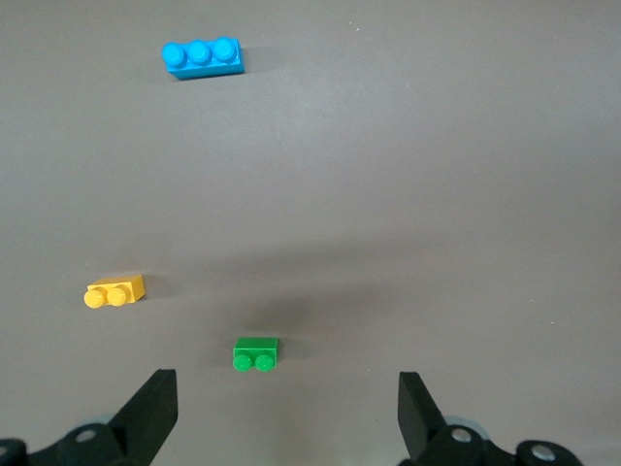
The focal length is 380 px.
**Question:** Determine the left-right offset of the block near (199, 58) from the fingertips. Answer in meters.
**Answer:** From here, 0.132 meters left.

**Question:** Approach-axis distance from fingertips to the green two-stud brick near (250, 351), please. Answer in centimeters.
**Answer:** The green two-stud brick near (250, 351) is 37.1 centimeters ahead.

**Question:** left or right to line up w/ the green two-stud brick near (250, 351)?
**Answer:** Pretty sure it's left.

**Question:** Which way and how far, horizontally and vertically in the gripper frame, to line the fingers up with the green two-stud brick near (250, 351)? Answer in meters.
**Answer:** To line the gripper up with the green two-stud brick near (250, 351) in its own frame, it should move 0.082 meters left and 0.137 meters down.

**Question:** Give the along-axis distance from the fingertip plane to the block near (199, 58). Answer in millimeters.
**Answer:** Roughly 322 millimeters ahead of the tips.

